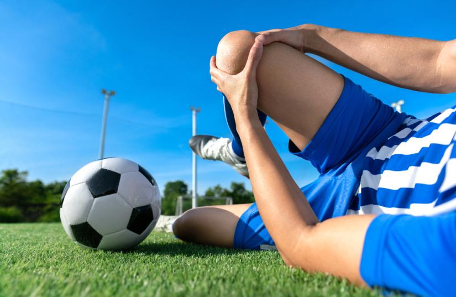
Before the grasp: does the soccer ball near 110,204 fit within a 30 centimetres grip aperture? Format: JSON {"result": true}
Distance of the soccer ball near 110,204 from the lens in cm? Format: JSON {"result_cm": 85}
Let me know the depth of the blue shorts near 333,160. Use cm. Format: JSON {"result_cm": 74}
